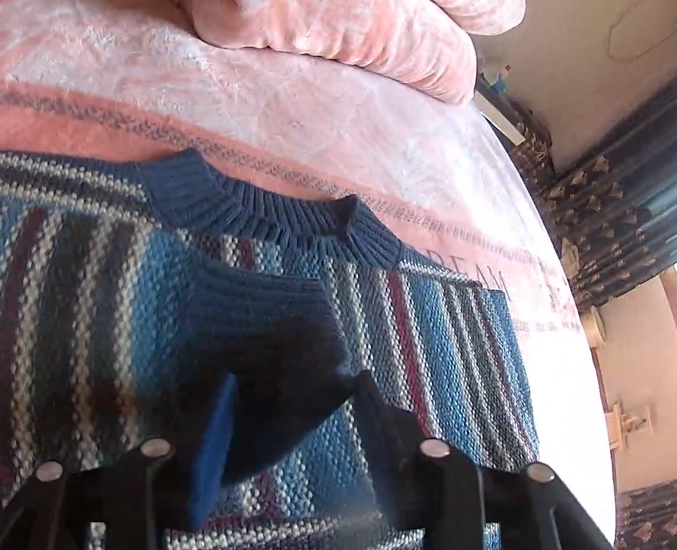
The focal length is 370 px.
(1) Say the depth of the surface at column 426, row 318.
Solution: 26.1 cm.
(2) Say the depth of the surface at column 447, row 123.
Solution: 59.7 cm.
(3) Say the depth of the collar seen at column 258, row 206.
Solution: 22.4 cm.
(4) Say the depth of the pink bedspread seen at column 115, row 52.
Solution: 21.6 cm.
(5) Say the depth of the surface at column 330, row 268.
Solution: 22.4 cm.
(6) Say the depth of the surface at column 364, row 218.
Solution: 27.8 cm.
